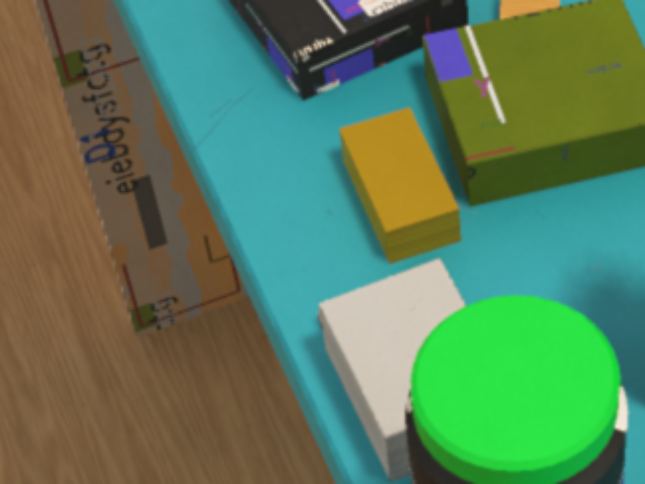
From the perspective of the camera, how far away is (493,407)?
1.798 ft

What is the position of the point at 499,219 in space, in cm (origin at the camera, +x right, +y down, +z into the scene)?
(7.1, -0.9, 75.9)

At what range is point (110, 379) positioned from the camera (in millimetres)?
1607

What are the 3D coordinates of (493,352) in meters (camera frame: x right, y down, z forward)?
(0.051, 0.033, 0.560)

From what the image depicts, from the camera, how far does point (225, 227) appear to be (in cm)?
77.9

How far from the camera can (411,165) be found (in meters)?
0.754

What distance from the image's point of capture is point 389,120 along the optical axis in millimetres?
770

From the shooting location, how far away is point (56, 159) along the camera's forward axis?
1763 millimetres

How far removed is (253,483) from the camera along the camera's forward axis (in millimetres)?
1531

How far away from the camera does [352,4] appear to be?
2.630ft

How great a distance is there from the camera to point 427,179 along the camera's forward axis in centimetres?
74.9
